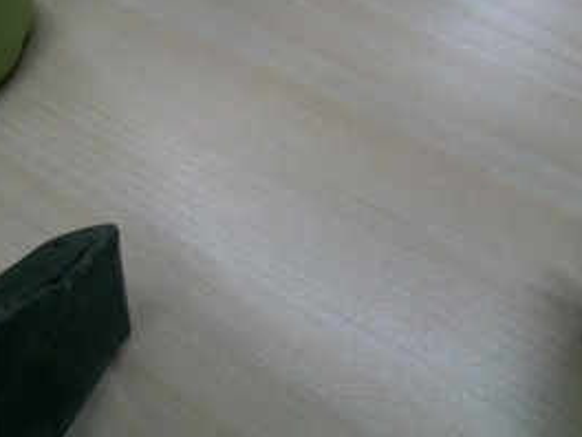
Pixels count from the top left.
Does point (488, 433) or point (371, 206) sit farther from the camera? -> Point (371, 206)
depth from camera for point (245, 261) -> 10.5 centimeters
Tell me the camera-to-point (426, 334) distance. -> 9.8 centimeters
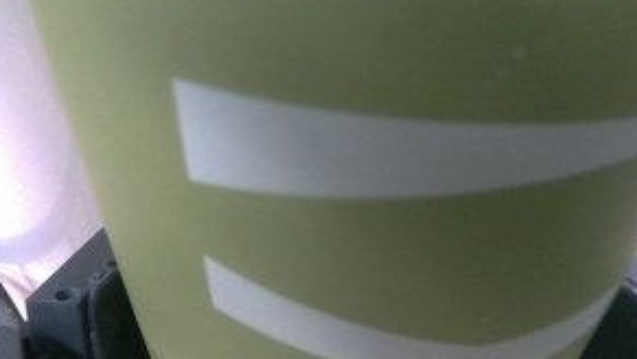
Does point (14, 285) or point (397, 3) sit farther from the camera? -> Point (14, 285)
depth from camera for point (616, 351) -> 7.2 centimeters
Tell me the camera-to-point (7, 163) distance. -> 10.7 centimeters
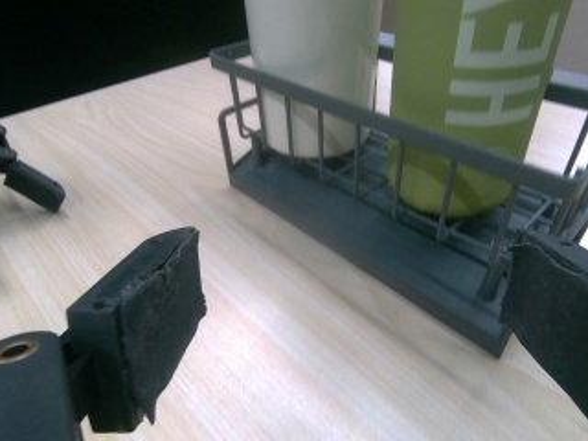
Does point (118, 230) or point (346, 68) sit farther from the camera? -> Point (118, 230)
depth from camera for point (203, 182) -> 33.6 centimeters
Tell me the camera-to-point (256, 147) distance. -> 30.5 centimeters
